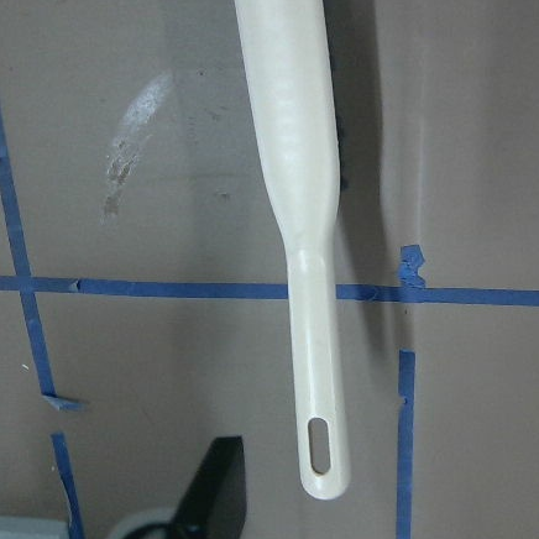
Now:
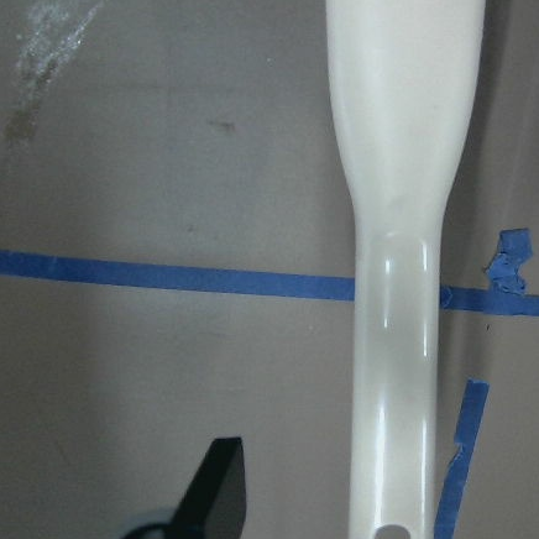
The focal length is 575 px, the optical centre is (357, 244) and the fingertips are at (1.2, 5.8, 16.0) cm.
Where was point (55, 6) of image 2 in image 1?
[126, 137]
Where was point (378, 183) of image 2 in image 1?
[291, 223]
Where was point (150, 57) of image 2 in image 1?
[178, 160]
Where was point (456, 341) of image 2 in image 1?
[387, 323]
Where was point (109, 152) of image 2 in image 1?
[161, 217]
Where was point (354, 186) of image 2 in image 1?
[280, 226]
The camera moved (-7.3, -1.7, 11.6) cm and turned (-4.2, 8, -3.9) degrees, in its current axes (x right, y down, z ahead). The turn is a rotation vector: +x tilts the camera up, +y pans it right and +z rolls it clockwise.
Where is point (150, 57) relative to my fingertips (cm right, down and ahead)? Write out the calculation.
Match in image 1: (178, 160)
Lens distortion: small
Without the rotation = (178, 160) rotated by (4.2, -8, 3.9) degrees = (90, 95)
Disparity in x = 90 - 150 = -60 px
Pixels from centre = 90 - 357 = -267 px
Depth = (focal length * move right - pixels from centre * move ahead) / disparity = (575 * (-7.3) - (-267) * 11.6) / (-60) = (-4197.5 - (-3097.2)) / (-60) = -1100.3 / (-60) = 18.3 cm
Right of the camera = (x - centre x) * depth / focal length = (150 - 357) * 18.3 / 575 = -6.6 cm
Down from the camera = (y - centre y) * depth / focal length = (57 - 244) * 18.3 / 575 = -6.0 cm
From the fingertips = (right, down, depth) - fingertips = (-6.6, -6.0, 18.3) - (1.2, 5.8, 16.0) = (-7.8, -11.8, 2.3) cm
Between the fingers? no
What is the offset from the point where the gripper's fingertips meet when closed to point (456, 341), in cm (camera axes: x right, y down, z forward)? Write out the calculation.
Match in image 1: (387, 323)
Lens distortion: small
Without the rotation = (387, 323) rotated by (4.2, -8, 3.9) degrees = (303, 280)
Disparity in x = 303 - 456 = -153 px
Pixels from centre = 303 - 357 = -54 px
Depth = (focal length * move right - pixels from centre * move ahead) / disparity = (575 * (-7.3) - (-54) * 11.6) / (-153) = (-4197.5 - (-626.4)) / (-153) = -3571.1 / (-153) = 23.3 cm
Right of the camera = (x - centre x) * depth / focal length = (456 - 357) * 23.3 / 575 = 4.0 cm
Down from the camera = (y - centre y) * depth / focal length = (341 - 244) * 23.3 / 575 = 3.9 cm
From the fingertips = (right, down, depth) - fingertips = (4.0, 3.9, 23.3) - (1.2, 5.8, 16.0) = (2.8, -1.9, 7.3) cm
Between the fingers? no
